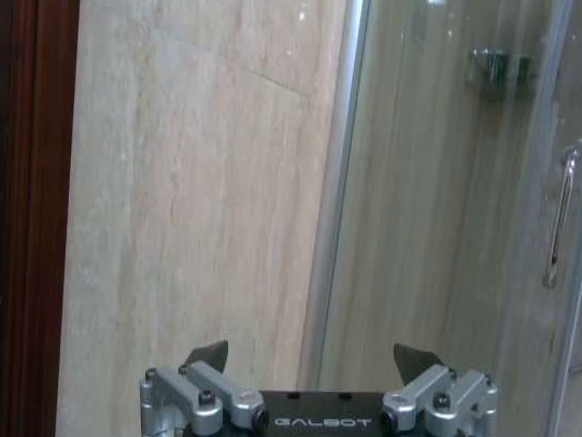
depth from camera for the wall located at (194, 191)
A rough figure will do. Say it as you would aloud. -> Fifty-nine centimetres
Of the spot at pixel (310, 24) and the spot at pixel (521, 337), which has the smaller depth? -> The spot at pixel (521, 337)
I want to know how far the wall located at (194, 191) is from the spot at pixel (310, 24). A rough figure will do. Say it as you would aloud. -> Thirty-five centimetres
